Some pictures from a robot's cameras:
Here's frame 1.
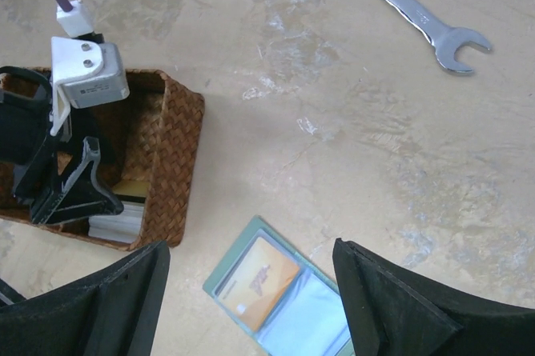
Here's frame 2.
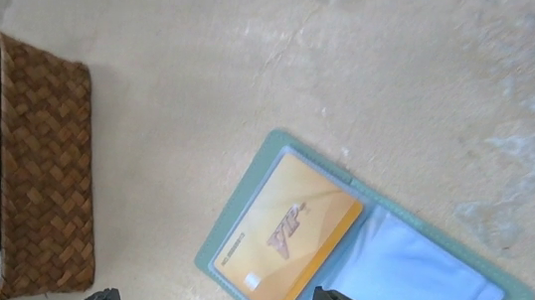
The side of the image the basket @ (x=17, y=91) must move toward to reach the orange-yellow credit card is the right.
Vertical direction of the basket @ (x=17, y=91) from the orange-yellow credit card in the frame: up
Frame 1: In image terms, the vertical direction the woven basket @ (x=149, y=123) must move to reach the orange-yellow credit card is down.
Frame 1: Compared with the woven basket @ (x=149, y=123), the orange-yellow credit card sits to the right in the photo.
